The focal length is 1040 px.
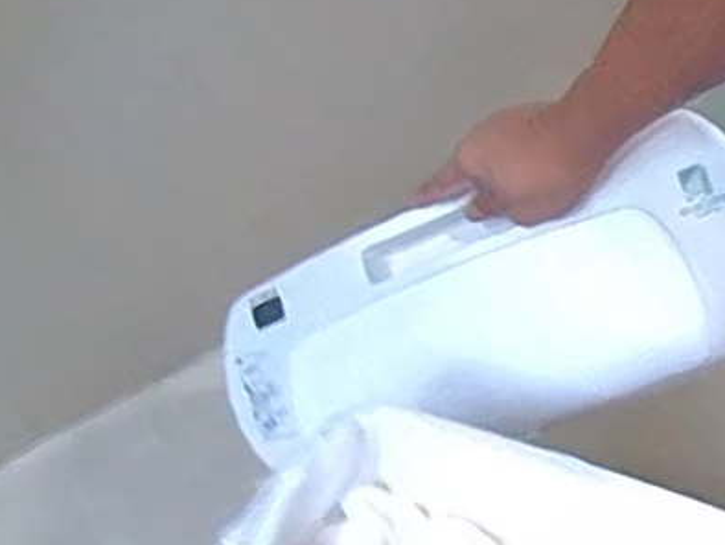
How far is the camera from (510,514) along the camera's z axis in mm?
568

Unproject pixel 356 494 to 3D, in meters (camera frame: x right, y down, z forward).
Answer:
(-0.003, 0.118, 0.557)

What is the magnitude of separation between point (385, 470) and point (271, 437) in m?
0.24

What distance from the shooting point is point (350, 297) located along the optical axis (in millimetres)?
758

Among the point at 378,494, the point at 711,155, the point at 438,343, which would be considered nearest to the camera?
the point at 378,494

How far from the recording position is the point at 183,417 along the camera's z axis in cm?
99.6

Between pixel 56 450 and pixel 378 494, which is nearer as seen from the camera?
pixel 378 494

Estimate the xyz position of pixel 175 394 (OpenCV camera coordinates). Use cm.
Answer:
(-17.6, 11.5, 99.8)

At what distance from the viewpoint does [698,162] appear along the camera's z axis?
25.49 inches

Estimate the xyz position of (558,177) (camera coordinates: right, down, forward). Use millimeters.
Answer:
(119, -57, 622)

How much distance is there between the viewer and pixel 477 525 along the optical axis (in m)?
0.57

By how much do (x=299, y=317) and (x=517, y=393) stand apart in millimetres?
176

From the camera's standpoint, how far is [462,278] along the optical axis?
705mm

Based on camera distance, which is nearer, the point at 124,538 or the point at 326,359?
the point at 326,359

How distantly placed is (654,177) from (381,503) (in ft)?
0.90

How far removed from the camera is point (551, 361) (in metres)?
0.70

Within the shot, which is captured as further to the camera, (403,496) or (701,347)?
(701,347)

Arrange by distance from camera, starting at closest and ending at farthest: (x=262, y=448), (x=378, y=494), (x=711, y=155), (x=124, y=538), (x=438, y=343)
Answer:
(x=378, y=494), (x=711, y=155), (x=438, y=343), (x=262, y=448), (x=124, y=538)

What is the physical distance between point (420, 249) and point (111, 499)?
0.39 meters

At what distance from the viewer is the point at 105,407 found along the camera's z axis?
0.97m

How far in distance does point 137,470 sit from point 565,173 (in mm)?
545

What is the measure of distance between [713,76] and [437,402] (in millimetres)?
306

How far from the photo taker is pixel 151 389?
990 mm
